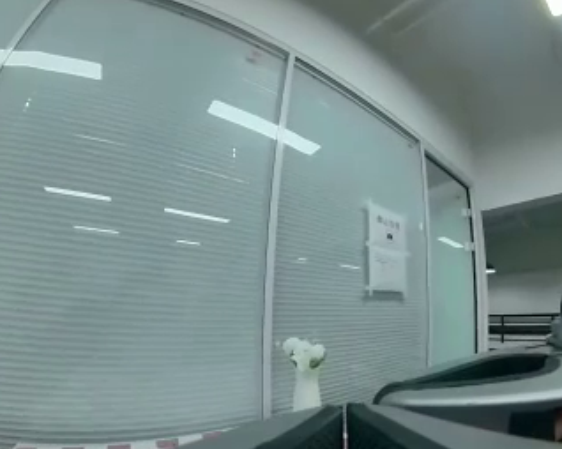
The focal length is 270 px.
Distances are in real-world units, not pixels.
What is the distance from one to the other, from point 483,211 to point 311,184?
1.99m

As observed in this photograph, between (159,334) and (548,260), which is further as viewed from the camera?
(548,260)

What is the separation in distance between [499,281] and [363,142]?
5.47 meters

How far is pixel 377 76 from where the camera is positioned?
1.63 m

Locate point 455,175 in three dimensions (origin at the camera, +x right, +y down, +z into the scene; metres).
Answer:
(1.469, -0.469, 1.994)

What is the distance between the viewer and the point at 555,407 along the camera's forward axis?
5.0 cm

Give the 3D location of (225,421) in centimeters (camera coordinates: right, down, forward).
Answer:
(-21.1, 63.7, 74.4)

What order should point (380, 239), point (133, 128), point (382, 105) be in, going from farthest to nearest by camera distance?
point (382, 105)
point (380, 239)
point (133, 128)

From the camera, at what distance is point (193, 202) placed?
2.968ft

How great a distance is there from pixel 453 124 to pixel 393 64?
872mm

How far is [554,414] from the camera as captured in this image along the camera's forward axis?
50 millimetres

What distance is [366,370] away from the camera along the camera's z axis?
1.07m

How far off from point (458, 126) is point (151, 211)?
8.773 feet

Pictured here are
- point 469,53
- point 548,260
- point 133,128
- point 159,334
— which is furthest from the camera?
point 548,260

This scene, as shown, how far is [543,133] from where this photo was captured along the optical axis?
1.72m

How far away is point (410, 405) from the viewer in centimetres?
9.0

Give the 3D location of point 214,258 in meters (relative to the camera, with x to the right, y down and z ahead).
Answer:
(-0.222, 0.111, 0.892)

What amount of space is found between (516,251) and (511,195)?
336.4 centimetres

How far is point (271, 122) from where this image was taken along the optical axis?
1.14 m

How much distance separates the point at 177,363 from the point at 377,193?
120.4 centimetres

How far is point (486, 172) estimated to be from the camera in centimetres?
215.2

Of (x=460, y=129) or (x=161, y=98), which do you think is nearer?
(x=161, y=98)
